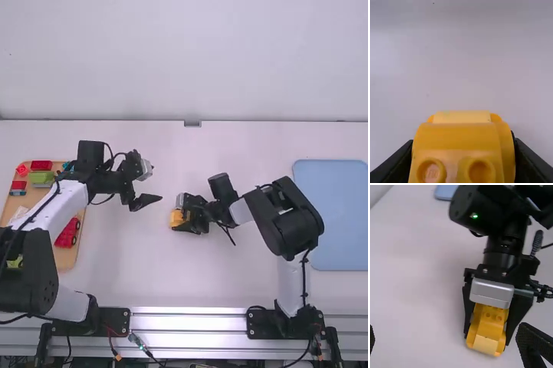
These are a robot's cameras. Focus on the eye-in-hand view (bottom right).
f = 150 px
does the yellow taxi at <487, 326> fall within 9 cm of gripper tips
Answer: no
